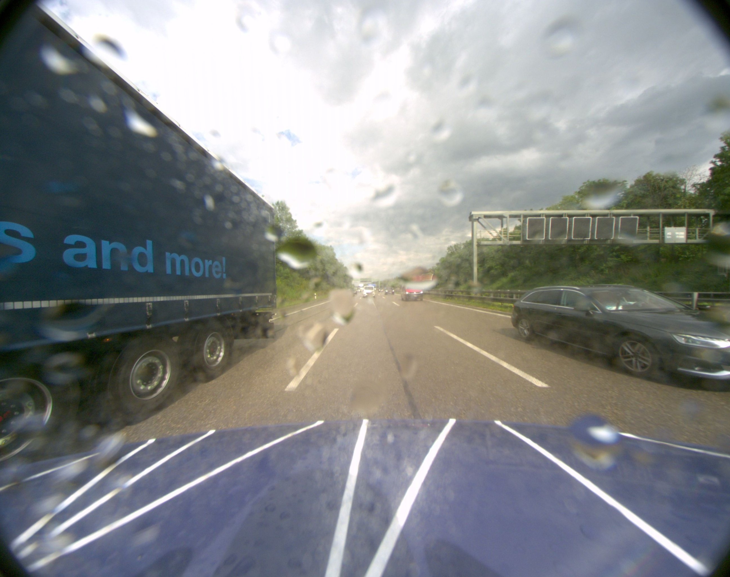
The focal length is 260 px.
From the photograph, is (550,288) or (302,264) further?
(302,264)

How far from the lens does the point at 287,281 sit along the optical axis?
1607 inches

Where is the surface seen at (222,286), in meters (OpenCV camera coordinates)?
(-2.66, -0.08, 4.76)

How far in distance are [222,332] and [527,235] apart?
2387cm

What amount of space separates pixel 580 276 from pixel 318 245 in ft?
184

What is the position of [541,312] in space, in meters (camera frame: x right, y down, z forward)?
(4.21, 0.50, 6.19)

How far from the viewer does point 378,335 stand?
8895mm

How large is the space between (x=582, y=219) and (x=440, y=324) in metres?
19.5

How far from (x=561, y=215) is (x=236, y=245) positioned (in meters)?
26.1

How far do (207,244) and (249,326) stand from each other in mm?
2544

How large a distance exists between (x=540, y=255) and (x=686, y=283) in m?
24.8

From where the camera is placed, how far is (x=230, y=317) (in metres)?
4.94

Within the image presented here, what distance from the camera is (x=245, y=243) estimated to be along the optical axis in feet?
18.4

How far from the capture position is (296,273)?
55.3m

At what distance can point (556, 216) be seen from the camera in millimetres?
22648

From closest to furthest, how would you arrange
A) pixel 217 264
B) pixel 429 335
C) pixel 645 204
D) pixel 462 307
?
pixel 217 264 → pixel 429 335 → pixel 462 307 → pixel 645 204

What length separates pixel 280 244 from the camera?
4616 centimetres

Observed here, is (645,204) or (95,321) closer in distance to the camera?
(95,321)

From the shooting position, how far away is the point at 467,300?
21765mm

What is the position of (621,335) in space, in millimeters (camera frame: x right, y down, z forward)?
(4554, 787, 4568)

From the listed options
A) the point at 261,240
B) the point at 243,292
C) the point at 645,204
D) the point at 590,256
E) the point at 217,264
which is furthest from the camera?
the point at 590,256

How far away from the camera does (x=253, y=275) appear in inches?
235

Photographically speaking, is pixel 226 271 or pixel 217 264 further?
pixel 226 271
